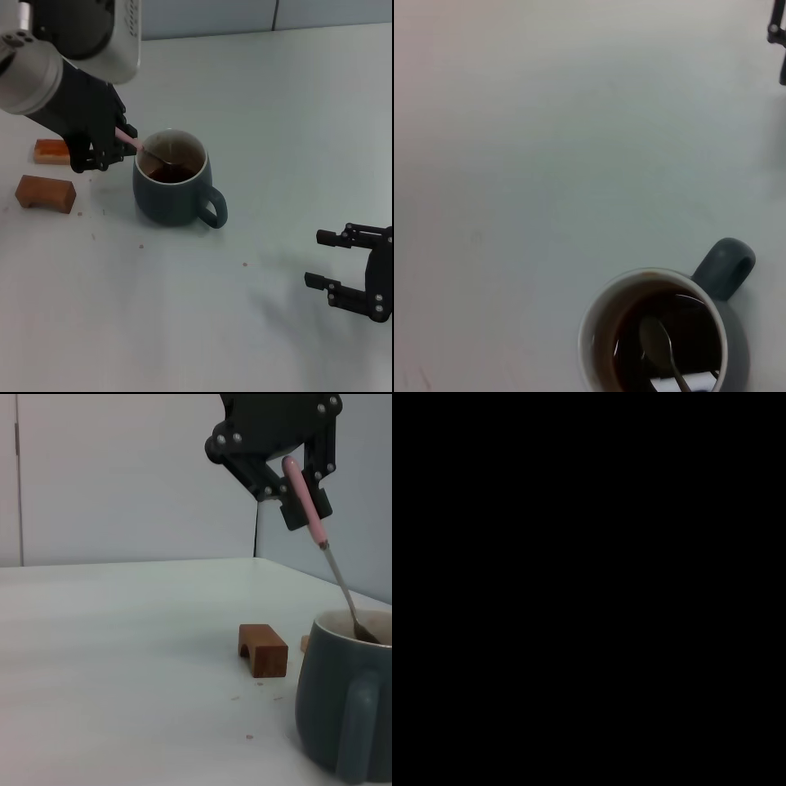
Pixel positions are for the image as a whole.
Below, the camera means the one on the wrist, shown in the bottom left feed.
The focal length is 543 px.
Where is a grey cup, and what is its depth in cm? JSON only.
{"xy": [371, 711], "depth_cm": 29.2}
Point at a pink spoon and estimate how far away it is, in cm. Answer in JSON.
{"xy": [317, 532], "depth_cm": 36.5}
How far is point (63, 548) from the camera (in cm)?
85.6
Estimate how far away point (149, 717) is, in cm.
39.4
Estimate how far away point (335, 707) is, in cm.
32.5
